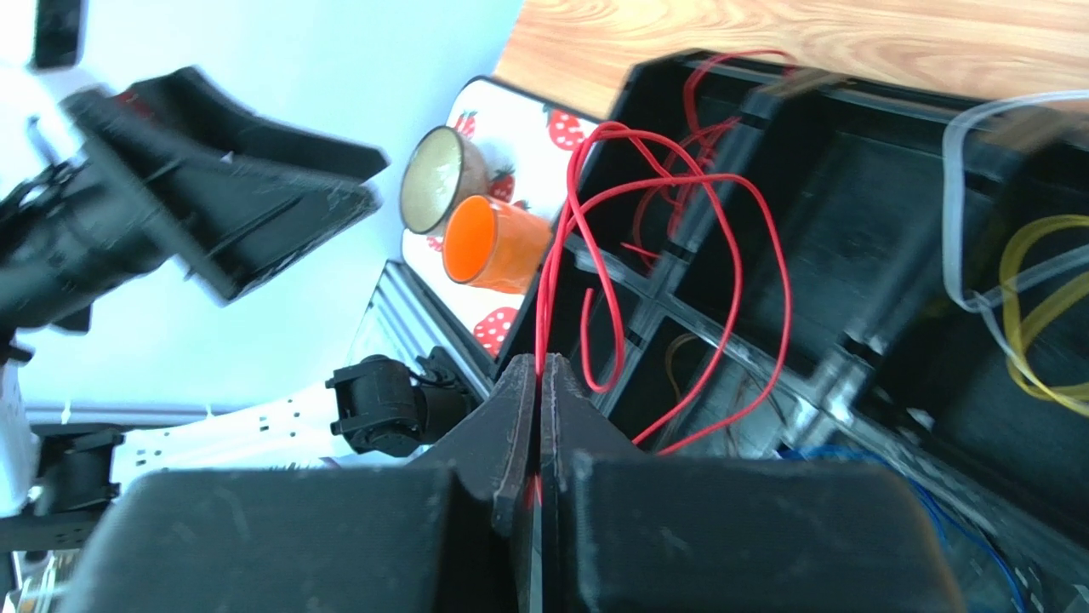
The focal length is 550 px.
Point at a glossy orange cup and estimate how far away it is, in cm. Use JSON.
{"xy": [497, 239], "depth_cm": 48.7}
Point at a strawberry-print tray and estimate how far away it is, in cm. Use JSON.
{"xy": [527, 134], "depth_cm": 61.7}
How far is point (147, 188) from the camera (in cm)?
22.9
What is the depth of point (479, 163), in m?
0.614
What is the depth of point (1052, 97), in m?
0.290
